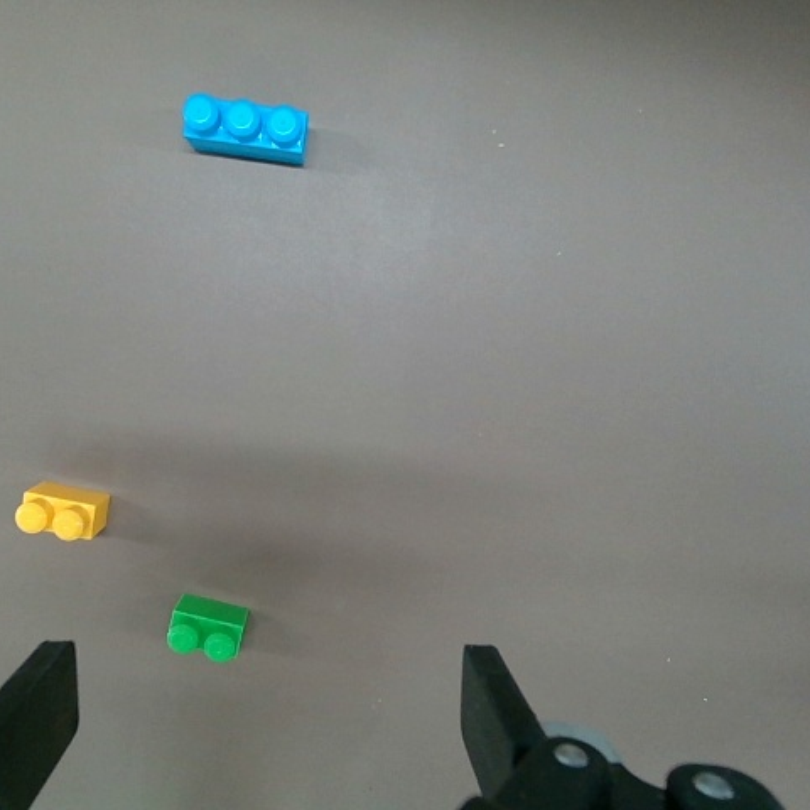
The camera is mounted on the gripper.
### I'd like the real length of the small yellow-orange two-stud plastic block, please.
[1] 2.0 cm
[2] 3.7 cm
[3] 1.1 cm
[4] 6.9 cm
[4]

### How far is the small yellow-orange two-stud plastic block from me, looking through this camera?
[1] 339.8 cm
[2] 184.2 cm
[3] 99.9 cm
[4] 54.1 cm
[4]

